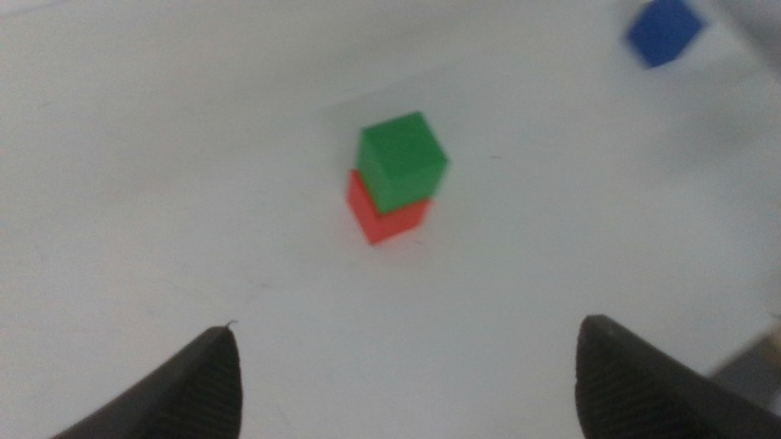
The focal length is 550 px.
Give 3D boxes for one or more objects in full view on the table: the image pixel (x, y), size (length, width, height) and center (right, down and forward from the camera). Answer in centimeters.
1. red cube: [377, 227]; [6.5, 3.3, 5.3]; [-0.6, -0.3, 44.7] cm

